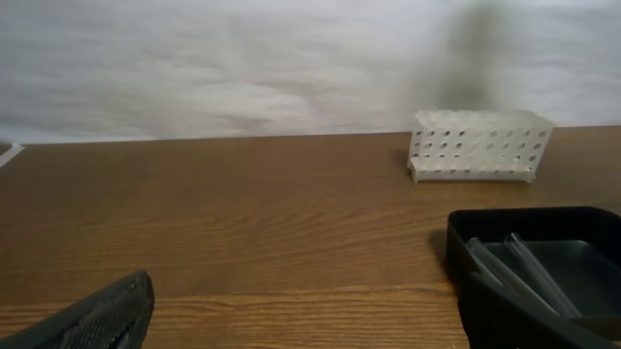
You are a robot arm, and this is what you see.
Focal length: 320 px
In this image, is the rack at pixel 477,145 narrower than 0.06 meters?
No
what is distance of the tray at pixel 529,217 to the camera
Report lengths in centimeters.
34.8
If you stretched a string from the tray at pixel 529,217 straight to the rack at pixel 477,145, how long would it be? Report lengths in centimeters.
14.2
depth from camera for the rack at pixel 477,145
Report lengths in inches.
18.0
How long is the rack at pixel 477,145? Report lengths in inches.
7.4
